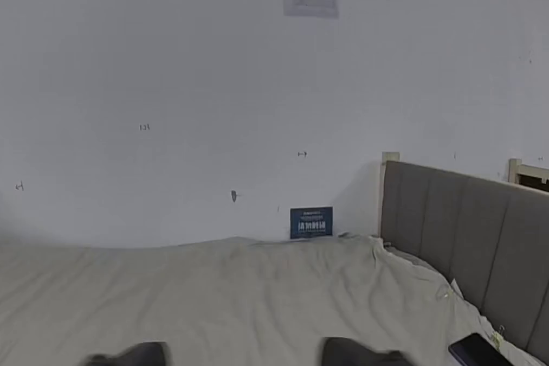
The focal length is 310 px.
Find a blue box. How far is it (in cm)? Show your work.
Location: (307, 221)
Endpoints: (290, 224), (331, 221)
Span in the image = √((331 - 290)² + (224 - 221)²) = 41 px
Physical span ≈ 17.4 cm
Depth = focal length × physical span / span in the image = 310 × 17.4 / 41 = 131.6 cm
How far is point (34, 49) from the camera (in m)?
1.018
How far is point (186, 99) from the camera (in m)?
1.116
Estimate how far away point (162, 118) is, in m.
1.128
